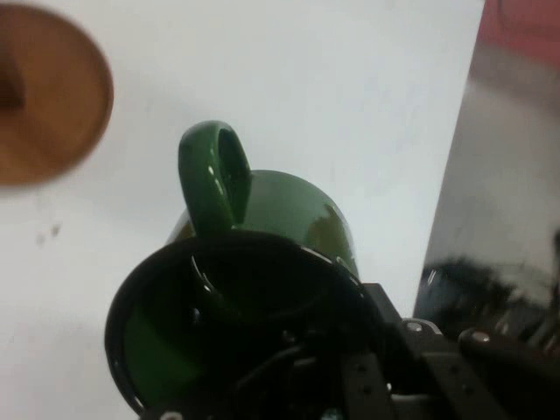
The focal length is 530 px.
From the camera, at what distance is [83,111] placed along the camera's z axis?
398 mm

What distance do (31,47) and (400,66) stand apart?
0.308 m

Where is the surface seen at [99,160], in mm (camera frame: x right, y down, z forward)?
(-138, -37, 406)

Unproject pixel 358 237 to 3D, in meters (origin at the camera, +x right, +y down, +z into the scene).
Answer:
(0.064, 0.023, 0.436)

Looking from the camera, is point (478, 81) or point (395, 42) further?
point (478, 81)

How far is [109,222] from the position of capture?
0.396 m

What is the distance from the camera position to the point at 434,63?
0.495 m

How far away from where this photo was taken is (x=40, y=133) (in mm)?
389

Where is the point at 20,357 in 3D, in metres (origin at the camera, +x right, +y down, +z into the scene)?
(-0.176, 0.101, 0.362)

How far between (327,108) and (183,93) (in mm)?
123

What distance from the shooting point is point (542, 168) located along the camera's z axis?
120.5cm

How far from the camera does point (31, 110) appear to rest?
15.38 inches

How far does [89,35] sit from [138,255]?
0.172 m

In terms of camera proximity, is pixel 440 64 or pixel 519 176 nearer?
pixel 440 64

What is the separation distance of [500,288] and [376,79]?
1.851 ft

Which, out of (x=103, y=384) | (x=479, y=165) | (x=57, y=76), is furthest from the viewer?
(x=479, y=165)

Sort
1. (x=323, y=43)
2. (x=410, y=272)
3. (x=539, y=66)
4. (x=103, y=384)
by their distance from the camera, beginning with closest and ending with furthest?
(x=103, y=384), (x=410, y=272), (x=323, y=43), (x=539, y=66)

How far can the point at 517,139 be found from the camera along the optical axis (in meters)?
1.210

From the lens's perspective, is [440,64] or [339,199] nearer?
[339,199]

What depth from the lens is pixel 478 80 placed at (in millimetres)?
1224

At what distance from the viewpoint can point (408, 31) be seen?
49.8cm

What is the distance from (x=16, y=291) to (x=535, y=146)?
3.791 ft

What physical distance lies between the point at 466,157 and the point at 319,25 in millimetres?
778
